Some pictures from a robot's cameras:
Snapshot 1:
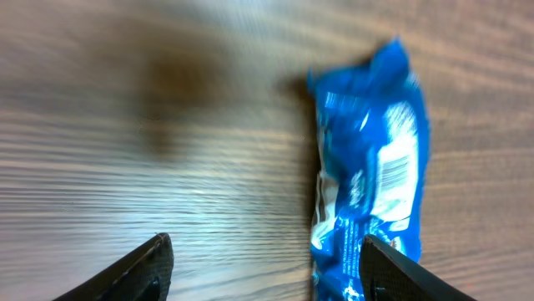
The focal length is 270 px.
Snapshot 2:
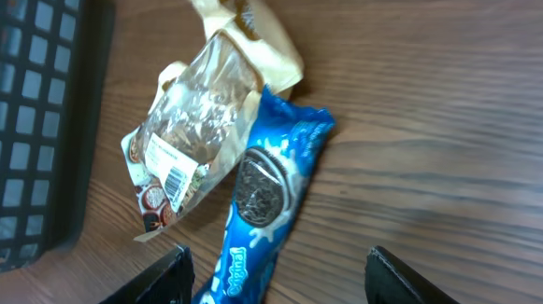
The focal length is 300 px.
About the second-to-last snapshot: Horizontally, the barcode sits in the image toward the right.
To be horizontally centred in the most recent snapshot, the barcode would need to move right.
